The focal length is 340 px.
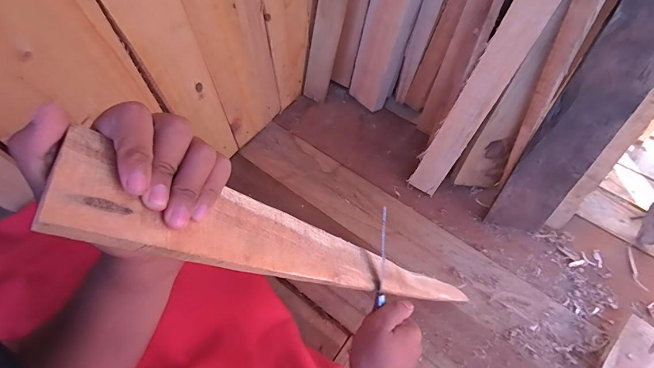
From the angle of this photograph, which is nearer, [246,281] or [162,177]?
[162,177]

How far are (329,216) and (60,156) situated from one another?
1.735ft

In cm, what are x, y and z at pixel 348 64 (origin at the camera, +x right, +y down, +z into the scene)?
(4.8, -27.9, 80.3)

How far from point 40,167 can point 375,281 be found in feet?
1.015

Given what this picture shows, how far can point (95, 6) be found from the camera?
1.268 feet

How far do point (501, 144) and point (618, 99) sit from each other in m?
0.184

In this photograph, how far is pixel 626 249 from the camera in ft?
2.191

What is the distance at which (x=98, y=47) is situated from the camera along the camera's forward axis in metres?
0.407

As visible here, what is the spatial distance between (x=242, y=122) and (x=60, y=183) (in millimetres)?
565

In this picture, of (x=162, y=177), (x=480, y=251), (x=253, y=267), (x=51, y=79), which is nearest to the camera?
(x=162, y=177)

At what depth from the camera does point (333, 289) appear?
1.950 ft

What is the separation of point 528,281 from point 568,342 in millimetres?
108

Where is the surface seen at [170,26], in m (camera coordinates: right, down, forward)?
(-0.221, -0.221, 0.474)

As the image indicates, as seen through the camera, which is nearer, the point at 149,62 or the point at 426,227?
the point at 149,62

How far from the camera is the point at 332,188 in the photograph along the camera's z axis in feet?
2.362

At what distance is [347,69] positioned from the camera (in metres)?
0.812

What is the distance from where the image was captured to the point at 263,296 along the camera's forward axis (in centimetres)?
52.1

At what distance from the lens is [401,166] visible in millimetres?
749

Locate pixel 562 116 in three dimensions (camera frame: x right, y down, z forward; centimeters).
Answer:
(35.6, -10.2, 52.7)

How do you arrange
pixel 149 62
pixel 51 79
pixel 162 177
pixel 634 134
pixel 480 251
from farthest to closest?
1. pixel 480 251
2. pixel 634 134
3. pixel 149 62
4. pixel 51 79
5. pixel 162 177

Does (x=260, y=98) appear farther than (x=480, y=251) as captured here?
Yes

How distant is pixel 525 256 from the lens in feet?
2.132

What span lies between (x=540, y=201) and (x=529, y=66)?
22.9 centimetres
